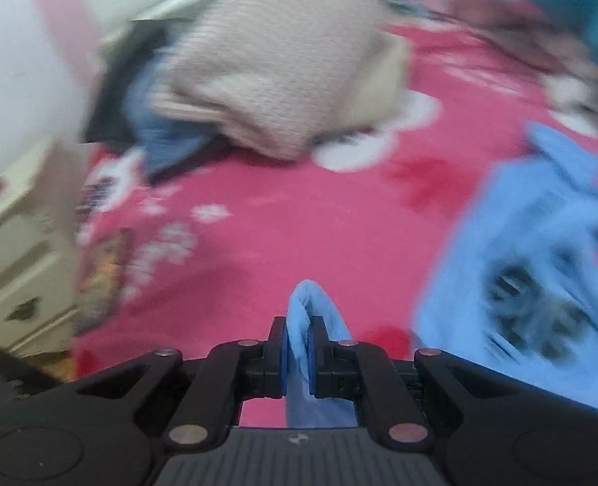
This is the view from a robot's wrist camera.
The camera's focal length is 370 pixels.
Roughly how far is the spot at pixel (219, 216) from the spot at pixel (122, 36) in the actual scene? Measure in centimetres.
52.0 cm

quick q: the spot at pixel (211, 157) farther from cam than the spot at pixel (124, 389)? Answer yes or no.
yes

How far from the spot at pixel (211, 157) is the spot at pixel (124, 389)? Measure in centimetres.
48.0 cm

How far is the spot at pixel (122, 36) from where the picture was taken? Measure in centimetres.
63.0 cm

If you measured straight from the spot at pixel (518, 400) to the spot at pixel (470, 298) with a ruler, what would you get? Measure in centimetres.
19.6 cm

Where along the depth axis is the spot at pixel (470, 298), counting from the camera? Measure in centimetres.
24.0 cm

